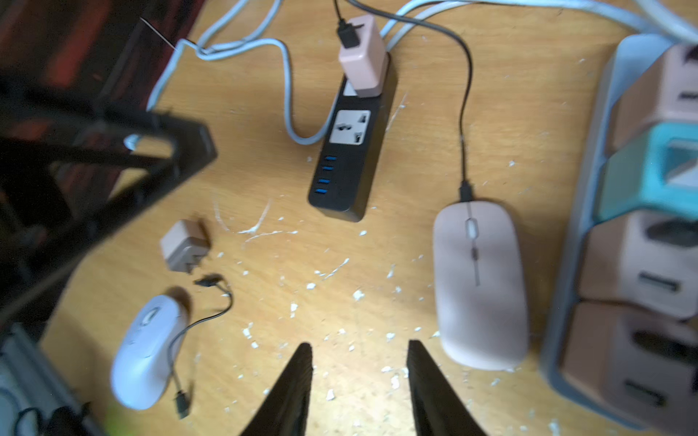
the spot at <533, 170> camera range: 195 millimeters.
the spot at <418, 249> distance from viewpoint: 211 millimeters.
the spot at <190, 375> depth value: 260 millimeters.
the spot at <617, 75> depth estimate: 168 millimeters.
the spot at <604, 88> compared to the spot at <275, 36>, nearer: The spot at <604, 88>.
distance between the spot at <604, 88> and the spot at <190, 375>: 439 millimeters.
